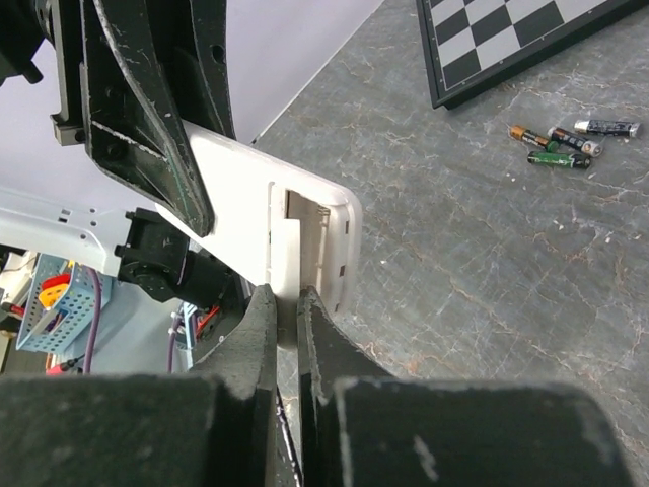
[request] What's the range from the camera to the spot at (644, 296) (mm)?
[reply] approx. 276 mm
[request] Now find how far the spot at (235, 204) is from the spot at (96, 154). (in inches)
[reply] approx. 3 in
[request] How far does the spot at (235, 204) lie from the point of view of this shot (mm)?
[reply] approx. 176 mm
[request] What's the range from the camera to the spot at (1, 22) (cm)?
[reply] approx. 24 cm
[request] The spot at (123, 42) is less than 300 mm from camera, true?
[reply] yes
